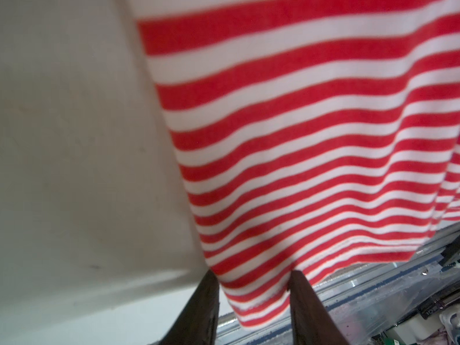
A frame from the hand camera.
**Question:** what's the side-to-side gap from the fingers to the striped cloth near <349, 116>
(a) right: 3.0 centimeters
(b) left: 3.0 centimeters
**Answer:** (a) right: 3.0 centimeters

